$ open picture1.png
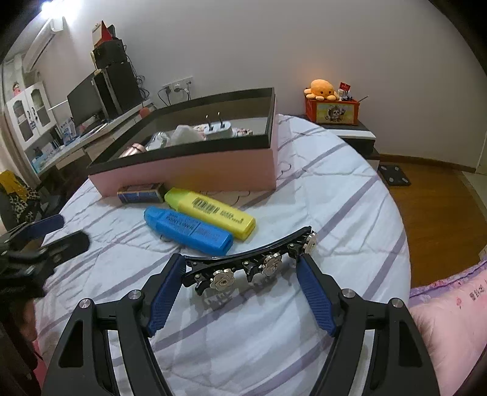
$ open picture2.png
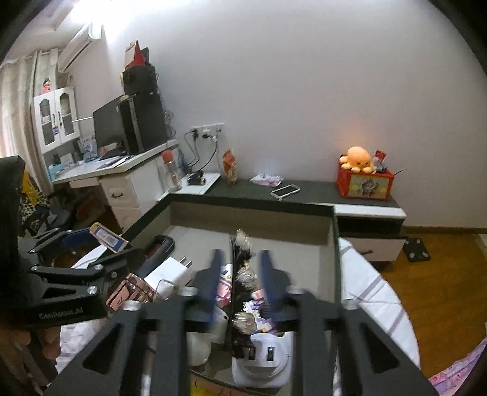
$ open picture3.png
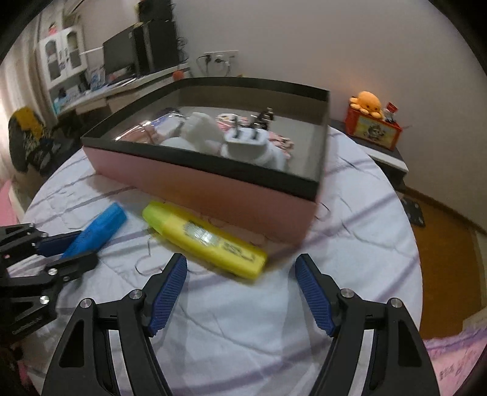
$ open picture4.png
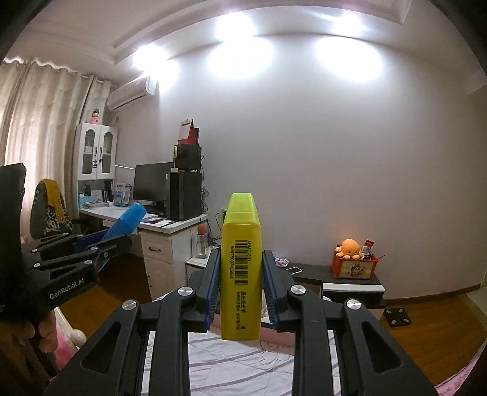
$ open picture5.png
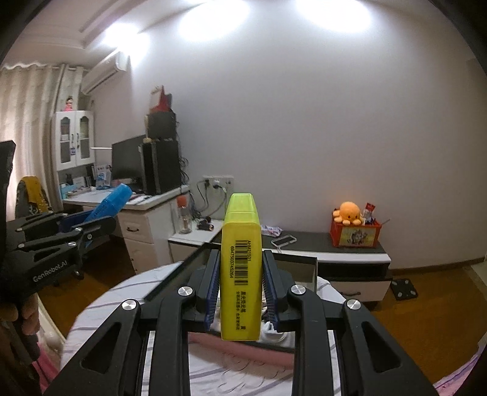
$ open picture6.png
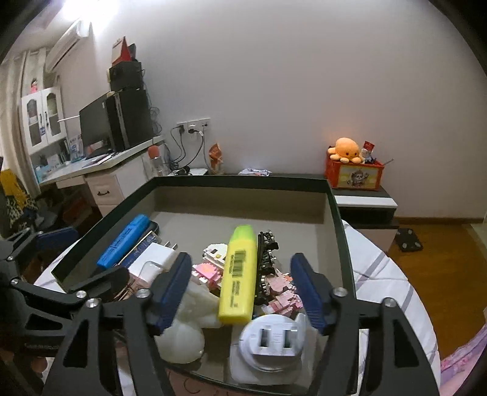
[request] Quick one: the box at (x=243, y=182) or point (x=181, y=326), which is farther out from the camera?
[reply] The box at (x=243, y=182), I'd say.
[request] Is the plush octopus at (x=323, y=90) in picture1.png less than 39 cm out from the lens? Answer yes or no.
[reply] no
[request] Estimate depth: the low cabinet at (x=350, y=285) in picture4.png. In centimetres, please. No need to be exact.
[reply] The camera is 104 cm from the low cabinet at (x=350, y=285) in picture4.png.
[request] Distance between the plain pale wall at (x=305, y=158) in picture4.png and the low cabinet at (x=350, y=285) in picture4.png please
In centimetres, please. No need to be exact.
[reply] Just about 98 cm.
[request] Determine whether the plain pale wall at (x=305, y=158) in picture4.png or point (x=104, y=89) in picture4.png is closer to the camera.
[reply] It looks like the plain pale wall at (x=305, y=158) in picture4.png is nearer.
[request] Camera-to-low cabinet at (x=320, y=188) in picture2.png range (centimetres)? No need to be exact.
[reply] Estimated at 105 cm.
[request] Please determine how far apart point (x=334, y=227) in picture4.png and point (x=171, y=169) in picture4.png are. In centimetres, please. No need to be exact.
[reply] About 133 cm, straight-line.
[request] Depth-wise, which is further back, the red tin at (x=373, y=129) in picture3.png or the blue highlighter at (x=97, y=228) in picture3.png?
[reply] It would be the red tin.
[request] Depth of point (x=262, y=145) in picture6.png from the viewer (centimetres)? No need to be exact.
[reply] The camera is 113 cm from point (x=262, y=145) in picture6.png.
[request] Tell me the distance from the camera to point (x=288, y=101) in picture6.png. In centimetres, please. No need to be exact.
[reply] 94 cm.
